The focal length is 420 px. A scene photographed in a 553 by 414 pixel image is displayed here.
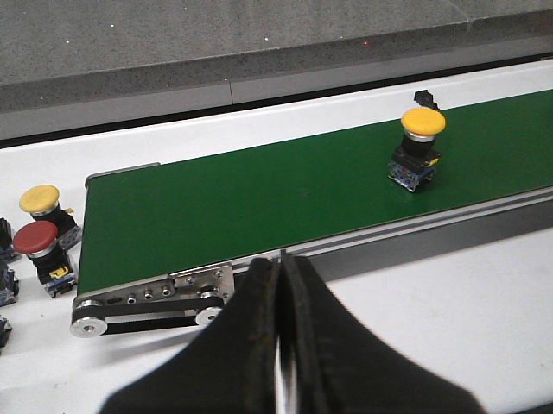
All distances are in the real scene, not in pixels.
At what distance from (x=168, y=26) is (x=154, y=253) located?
0.426 meters

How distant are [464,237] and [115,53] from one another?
511mm

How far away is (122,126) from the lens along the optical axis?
63.9cm

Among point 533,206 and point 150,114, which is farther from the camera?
point 150,114

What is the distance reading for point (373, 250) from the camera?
0.452 meters

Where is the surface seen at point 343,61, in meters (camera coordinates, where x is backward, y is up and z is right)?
(-0.638, 0.190, 0.099)

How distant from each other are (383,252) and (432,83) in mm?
369

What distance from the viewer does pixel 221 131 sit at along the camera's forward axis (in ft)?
2.039

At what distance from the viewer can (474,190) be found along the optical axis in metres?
0.417

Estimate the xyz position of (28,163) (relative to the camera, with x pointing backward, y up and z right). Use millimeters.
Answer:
(-584, 33, -341)

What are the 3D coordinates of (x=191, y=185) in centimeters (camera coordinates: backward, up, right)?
(-44.2, 0.3, -9.0)

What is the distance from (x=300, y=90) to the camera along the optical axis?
0.666 meters

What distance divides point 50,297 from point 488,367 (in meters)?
0.416

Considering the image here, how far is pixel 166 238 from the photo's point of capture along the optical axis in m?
0.391

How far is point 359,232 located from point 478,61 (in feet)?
1.576

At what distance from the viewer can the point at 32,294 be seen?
1.426 ft

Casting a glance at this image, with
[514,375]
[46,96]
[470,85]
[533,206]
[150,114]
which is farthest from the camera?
[470,85]

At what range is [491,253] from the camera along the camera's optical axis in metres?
0.447

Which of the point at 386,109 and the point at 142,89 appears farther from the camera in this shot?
the point at 386,109

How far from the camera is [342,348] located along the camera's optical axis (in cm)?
7.2

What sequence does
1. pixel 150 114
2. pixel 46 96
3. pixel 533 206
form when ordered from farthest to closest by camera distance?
pixel 150 114 → pixel 46 96 → pixel 533 206

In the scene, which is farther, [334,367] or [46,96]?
[46,96]

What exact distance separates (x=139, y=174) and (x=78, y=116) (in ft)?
0.738
